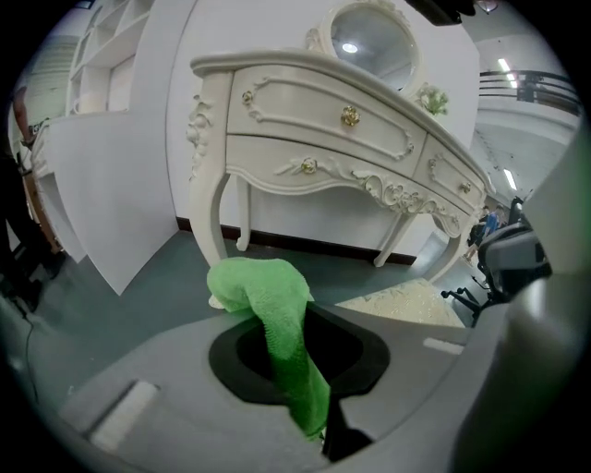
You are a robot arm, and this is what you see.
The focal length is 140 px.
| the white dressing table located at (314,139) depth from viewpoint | 208 mm |
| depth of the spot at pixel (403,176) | 263 mm |
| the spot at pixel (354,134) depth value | 207 mm |
